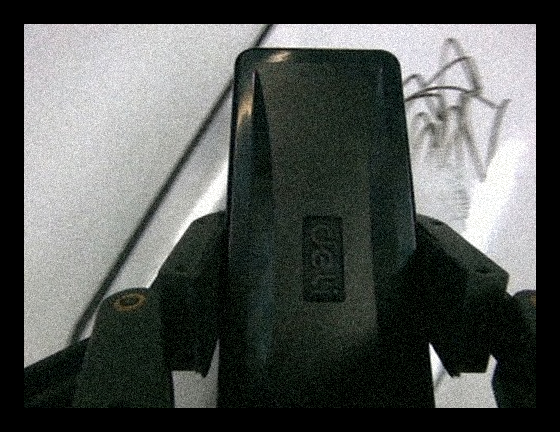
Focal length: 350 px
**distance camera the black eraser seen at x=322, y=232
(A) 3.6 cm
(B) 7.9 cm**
B

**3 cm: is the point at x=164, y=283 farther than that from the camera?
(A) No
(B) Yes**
B

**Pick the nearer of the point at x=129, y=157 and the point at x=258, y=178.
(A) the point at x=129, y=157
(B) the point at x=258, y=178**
B

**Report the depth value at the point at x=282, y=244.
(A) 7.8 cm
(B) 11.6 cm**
A

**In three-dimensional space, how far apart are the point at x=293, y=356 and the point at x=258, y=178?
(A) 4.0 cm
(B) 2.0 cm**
A

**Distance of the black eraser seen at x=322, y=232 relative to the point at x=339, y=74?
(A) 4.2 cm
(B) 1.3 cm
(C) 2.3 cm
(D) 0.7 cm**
A

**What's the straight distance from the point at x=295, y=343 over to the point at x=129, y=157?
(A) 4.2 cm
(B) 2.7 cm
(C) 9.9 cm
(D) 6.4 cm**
C

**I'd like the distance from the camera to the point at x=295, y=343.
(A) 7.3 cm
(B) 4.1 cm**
A

